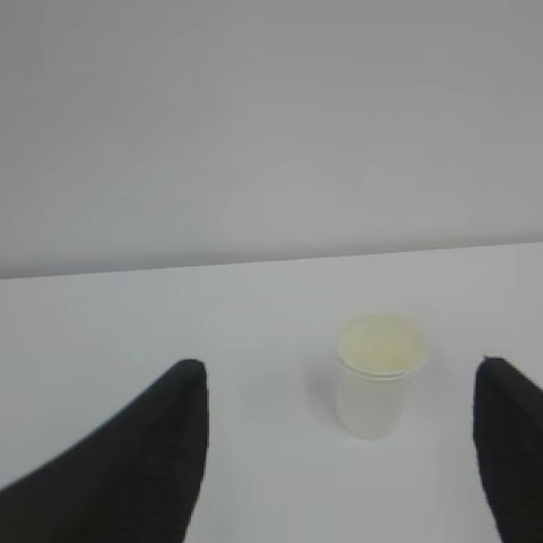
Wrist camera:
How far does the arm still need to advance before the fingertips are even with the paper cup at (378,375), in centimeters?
It's 23.8 centimeters.
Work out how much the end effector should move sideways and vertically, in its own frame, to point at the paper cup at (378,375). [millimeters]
It's 29 millimeters to the right and 150 millimeters down.
